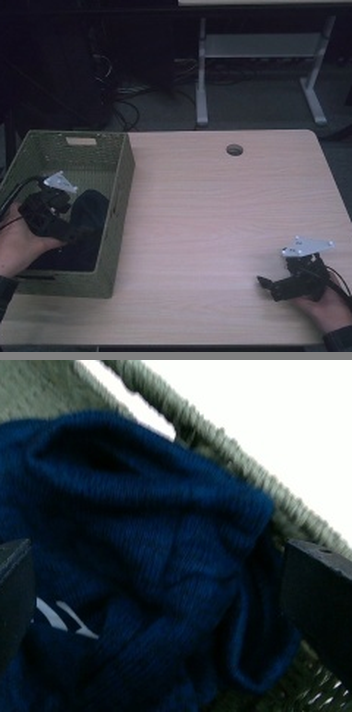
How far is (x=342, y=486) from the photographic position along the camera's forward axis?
0.844ft

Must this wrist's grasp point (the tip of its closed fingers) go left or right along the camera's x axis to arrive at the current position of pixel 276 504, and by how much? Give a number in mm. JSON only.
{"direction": "right", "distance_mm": 43}

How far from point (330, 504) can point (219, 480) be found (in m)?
0.16

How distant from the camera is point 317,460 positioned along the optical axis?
0.26 m

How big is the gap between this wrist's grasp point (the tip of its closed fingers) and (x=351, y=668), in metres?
0.06

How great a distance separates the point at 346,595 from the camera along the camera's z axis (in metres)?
0.08

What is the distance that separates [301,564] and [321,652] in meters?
0.02

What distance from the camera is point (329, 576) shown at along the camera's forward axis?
0.271ft

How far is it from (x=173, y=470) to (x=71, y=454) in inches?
1.72

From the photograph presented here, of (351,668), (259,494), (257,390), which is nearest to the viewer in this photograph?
(351,668)

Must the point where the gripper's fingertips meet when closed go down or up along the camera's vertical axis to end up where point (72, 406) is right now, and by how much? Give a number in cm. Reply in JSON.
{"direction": "up", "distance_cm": 11.1}

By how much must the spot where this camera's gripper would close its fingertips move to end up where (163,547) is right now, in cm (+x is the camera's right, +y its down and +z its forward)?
(0.2, -0.3, 1.2)

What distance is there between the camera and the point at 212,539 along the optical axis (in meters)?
0.13

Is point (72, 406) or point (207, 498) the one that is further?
point (72, 406)

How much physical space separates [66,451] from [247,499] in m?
0.07

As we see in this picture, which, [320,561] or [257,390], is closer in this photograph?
[320,561]

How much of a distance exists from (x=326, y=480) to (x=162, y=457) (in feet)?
0.58

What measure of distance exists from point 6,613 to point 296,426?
0.845 feet

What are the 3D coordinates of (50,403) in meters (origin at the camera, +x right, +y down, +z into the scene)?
(-0.100, -0.107, 0.243)

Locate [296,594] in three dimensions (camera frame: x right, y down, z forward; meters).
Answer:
(0.033, 0.016, 0.094)

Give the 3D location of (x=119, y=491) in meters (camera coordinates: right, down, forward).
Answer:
(-0.022, -0.017, 0.122)

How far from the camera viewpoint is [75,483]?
0.402 feet

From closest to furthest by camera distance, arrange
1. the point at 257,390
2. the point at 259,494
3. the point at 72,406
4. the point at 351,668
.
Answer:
the point at 351,668
the point at 259,494
the point at 72,406
the point at 257,390

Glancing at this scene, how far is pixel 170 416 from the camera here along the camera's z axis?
128mm

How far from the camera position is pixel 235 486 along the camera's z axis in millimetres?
121

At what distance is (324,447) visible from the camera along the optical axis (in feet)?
0.86

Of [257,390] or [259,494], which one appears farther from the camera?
[257,390]
